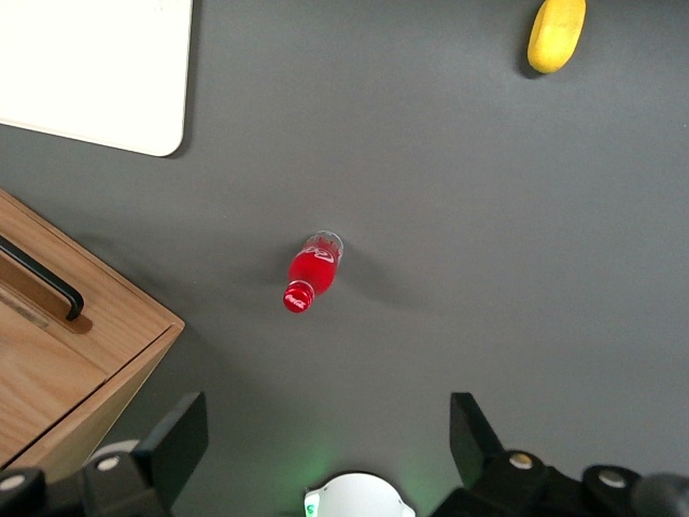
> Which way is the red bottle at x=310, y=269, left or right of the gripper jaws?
left
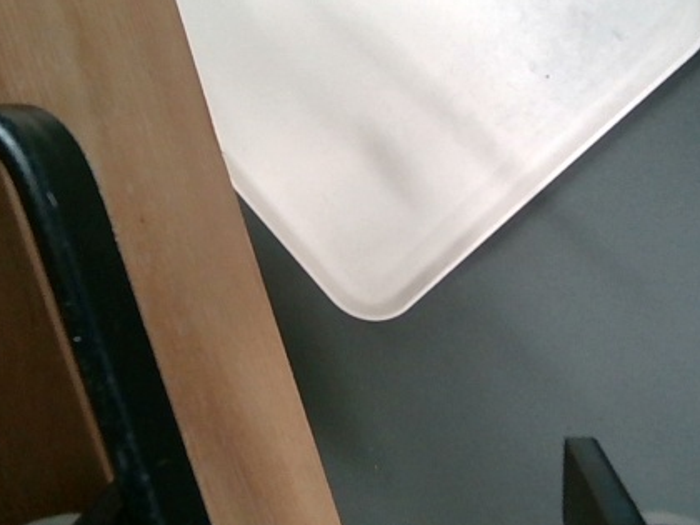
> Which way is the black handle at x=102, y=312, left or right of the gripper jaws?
left
